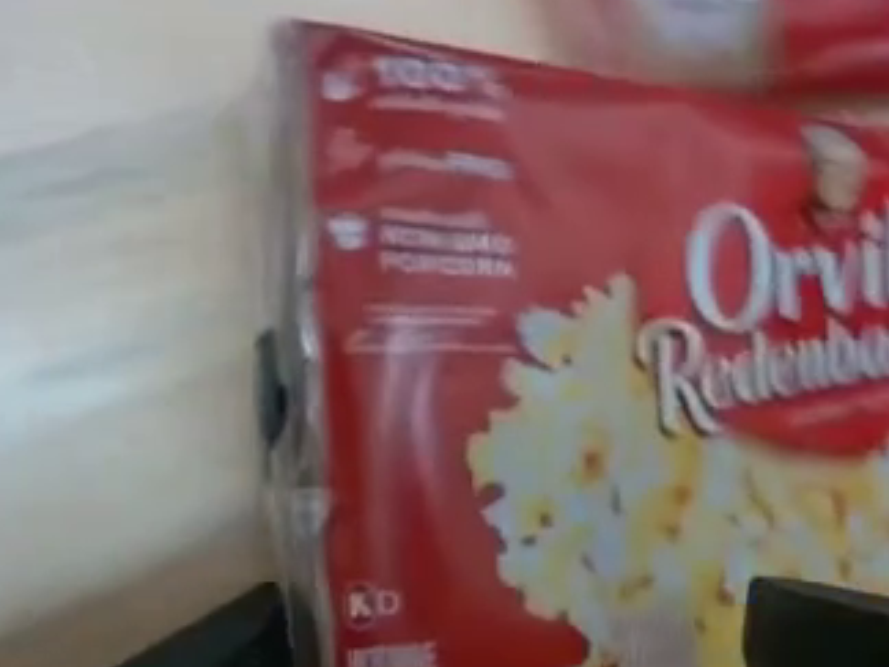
How do I reposition the tool tip sideways and up or down so it's aimed at the red popcorn packet at x=706, y=336? Measure in centimeters. Say it as you would aloud. -> three centimetres right / three centimetres up
Advance the TCP 3.7 centimetres along its approach direction: would it remain short of the red popcorn packet at x=706, y=336? Write 1 for yes and 0 for no. -> 0
